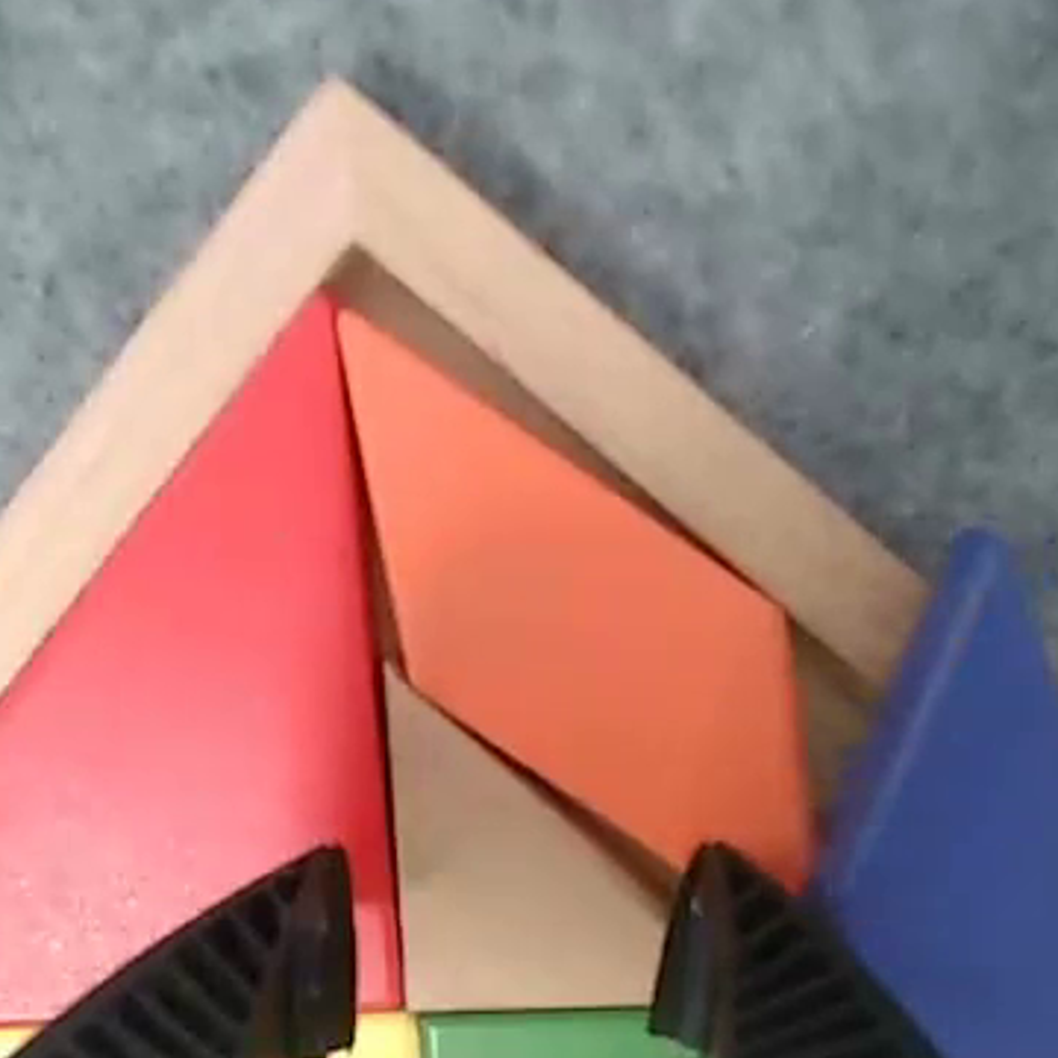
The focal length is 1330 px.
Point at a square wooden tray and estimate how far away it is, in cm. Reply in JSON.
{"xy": [51, 521], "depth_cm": 13.9}
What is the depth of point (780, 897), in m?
0.116
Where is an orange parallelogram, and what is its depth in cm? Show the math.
Position in the image: (565, 627)
Edge pixels: (477, 734), (640, 504)
Size in the image = √((640 - 477)² + (734 - 504)²) = 282 px
Actual size ≈ 2.8 cm
Depth = focal length × actual size / size in the image = 1330 × 2.8 / 282 = 13.2 cm
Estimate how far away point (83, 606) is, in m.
0.140
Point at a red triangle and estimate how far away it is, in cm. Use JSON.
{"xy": [168, 718], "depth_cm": 14.0}
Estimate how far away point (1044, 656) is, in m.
0.120
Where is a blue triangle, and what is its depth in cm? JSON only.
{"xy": [988, 859], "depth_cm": 12.4}
